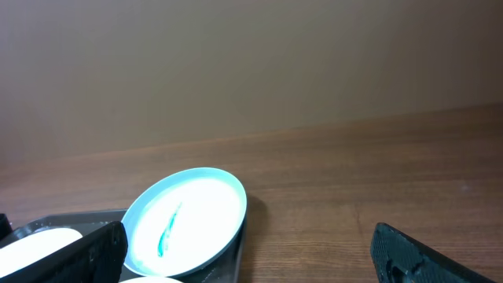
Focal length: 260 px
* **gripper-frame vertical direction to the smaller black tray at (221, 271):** down
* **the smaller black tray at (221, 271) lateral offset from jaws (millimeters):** left by 33
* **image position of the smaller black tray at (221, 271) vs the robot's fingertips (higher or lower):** lower
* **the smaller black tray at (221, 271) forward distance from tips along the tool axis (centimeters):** 13
